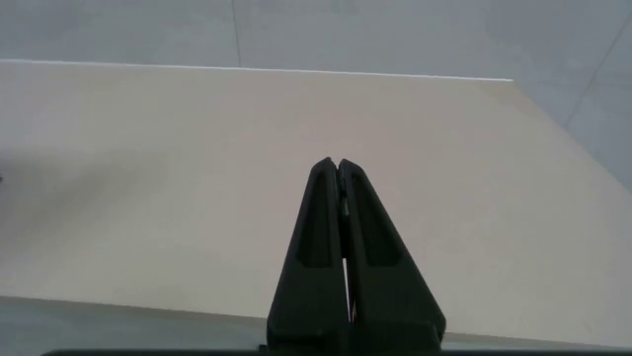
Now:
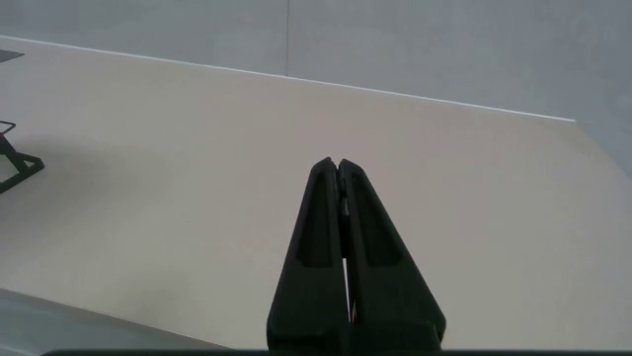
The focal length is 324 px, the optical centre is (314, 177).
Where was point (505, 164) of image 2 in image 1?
[448, 125]
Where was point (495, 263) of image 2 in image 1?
[439, 211]
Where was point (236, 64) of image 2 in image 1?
[192, 62]
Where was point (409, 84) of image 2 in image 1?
[360, 63]
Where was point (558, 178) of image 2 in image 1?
[496, 131]
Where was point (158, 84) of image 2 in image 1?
[114, 89]
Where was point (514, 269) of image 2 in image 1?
[457, 214]
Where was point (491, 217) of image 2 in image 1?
[436, 172]
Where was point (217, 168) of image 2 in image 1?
[179, 160]
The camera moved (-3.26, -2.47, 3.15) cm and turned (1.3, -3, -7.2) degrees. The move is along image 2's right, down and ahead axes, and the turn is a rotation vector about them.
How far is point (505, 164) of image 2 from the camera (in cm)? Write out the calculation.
Match in image 1: (448, 125)
Lens distortion: small
Without the rotation = (448, 125) rotated by (-1.3, 3, 7.2) degrees = (473, 150)
Disparity in x = 473 - 505 = -32 px
Pixels from centre = 473 - 314 = 159 px
Depth = (focal length * move right - pixels from centre * move ahead) / disparity = (324 * (-3.26) - 159 * 3.15) / (-32) = (-1056.24 - 500.85) / (-32) = -1557.09 / (-32) = 48.7 cm
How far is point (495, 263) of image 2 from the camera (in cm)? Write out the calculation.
Match in image 1: (439, 211)
Lens distortion: small
Without the rotation = (439, 211) rotated by (-1.3, 3, 7.2) degrees = (453, 236)
Disparity in x = 453 - 495 = -42 px
Pixels from centre = 453 - 314 = 139 px
Depth = (focal length * move right - pixels from centre * move ahead) / disparity = (324 * (-3.26) - 139 * 3.15) / (-42) = (-1056.24 - 437.85) / (-42) = -1494.09 / (-42) = 35.6 cm
